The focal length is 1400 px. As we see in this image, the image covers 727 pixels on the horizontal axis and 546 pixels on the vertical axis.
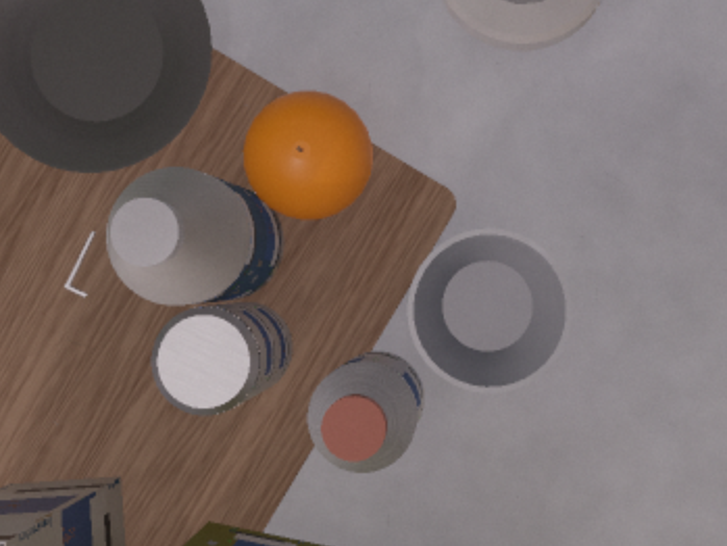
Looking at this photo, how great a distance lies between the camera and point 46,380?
32.42 inches

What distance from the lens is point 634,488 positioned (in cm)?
79.9

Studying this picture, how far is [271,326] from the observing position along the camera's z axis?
754mm

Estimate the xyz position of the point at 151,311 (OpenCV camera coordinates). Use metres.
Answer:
(-0.124, 0.022, 0.819)

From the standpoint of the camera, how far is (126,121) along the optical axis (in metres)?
0.813

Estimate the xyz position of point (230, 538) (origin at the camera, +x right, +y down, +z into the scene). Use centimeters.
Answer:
(-7.4, 14.7, 78.0)

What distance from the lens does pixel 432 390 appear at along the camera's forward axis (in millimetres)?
808

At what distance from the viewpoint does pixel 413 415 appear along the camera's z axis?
69.2 centimetres

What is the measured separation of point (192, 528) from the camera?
816 millimetres

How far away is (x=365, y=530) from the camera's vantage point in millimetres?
811

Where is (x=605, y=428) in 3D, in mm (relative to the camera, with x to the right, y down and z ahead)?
(139, 89, 800)

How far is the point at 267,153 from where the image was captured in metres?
0.750
